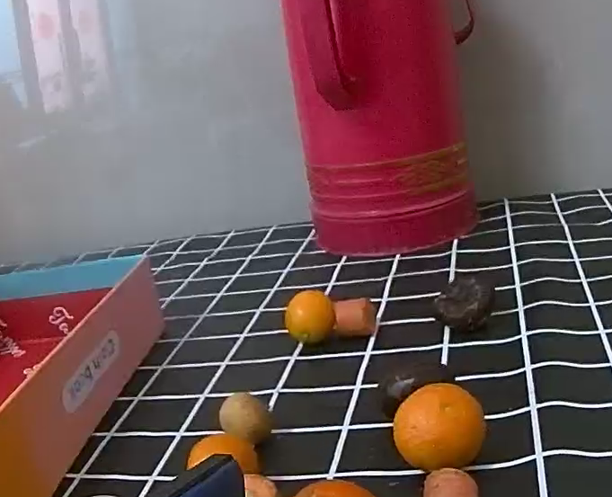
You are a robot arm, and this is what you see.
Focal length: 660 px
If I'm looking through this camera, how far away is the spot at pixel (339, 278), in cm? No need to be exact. The spot at pixel (339, 278) sits about 53 cm away.
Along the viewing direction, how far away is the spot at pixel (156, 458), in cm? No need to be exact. That's 34 cm.
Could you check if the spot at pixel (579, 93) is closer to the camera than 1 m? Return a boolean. true
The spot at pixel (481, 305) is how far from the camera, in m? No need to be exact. The spot at pixel (481, 305) sits about 0.39 m away.
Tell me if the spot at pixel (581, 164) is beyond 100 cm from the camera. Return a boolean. false
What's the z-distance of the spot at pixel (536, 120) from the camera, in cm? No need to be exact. About 64 cm from the camera.
